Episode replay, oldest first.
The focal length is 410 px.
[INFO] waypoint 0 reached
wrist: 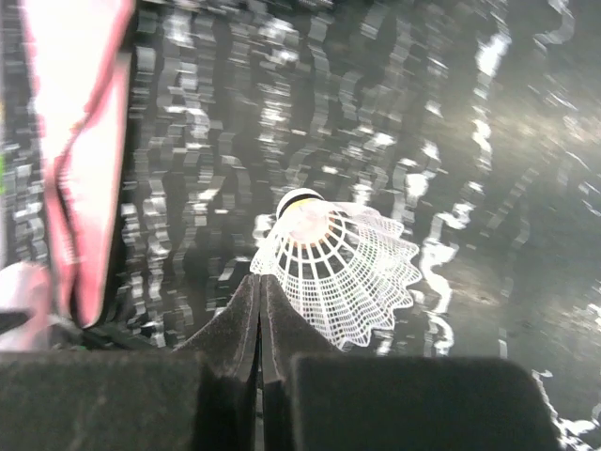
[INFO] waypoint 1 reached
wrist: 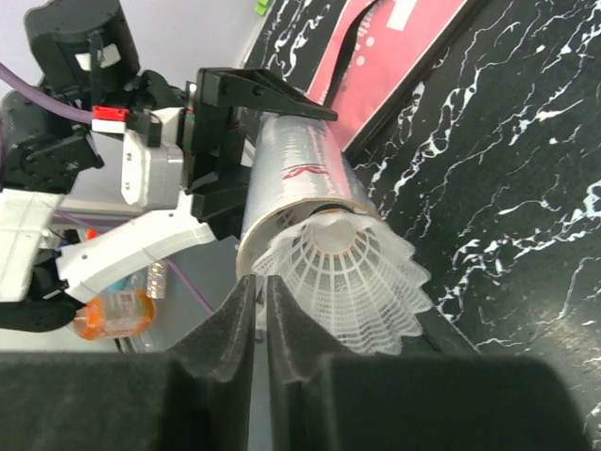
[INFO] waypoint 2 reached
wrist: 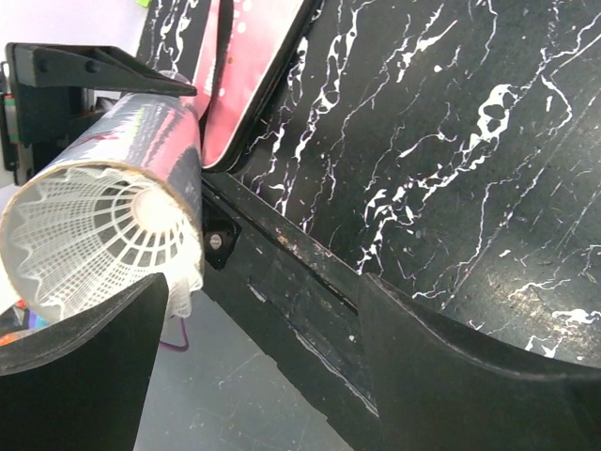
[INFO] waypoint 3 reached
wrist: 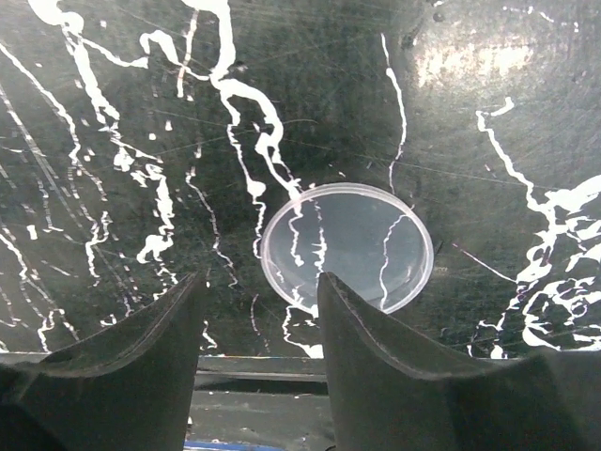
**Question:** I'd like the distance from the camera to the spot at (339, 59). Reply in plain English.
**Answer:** Roughly 5.0 in.

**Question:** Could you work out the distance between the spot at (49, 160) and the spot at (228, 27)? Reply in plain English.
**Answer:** Approximately 3.7 in.

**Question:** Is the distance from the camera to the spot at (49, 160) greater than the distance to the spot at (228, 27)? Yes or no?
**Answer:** yes

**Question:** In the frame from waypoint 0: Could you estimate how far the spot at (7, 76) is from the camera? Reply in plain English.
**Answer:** It's roughly 23.9 in from the lens.

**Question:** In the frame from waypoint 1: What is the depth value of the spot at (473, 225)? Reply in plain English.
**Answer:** Somewhere near 17.1 in.

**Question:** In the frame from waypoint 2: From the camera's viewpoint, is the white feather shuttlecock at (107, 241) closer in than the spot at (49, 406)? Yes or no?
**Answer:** no

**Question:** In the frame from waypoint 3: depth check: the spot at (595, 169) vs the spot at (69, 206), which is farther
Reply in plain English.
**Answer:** The farther one is the spot at (69, 206).

